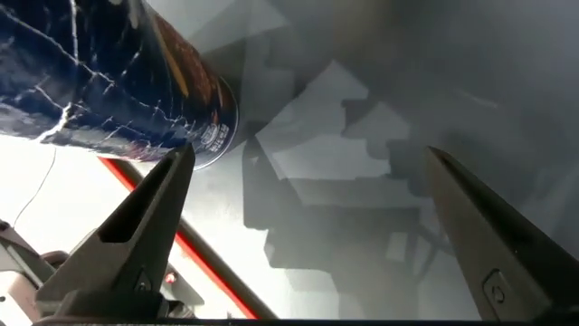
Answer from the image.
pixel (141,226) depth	80 millimetres.
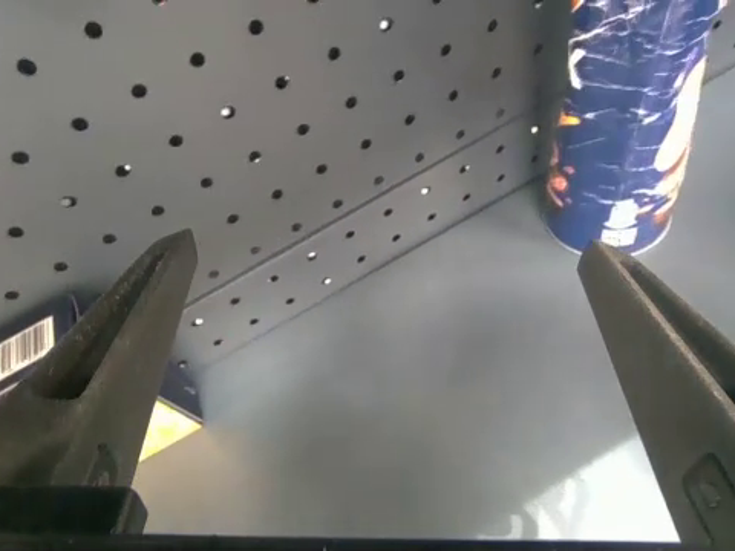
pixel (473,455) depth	240 millimetres.
